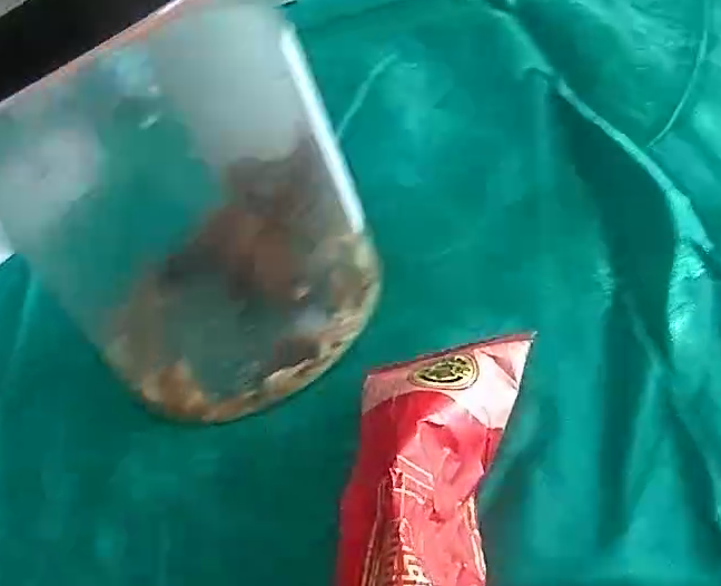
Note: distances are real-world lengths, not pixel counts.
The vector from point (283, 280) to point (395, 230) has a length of 59 mm.
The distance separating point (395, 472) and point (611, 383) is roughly 70 mm.
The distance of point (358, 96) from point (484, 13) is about 84 mm.
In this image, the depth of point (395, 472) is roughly 104 mm.
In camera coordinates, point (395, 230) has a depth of 211 mm.
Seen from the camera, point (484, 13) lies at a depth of 311 mm.
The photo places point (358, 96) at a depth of 282 mm.
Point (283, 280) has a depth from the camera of 162 mm.
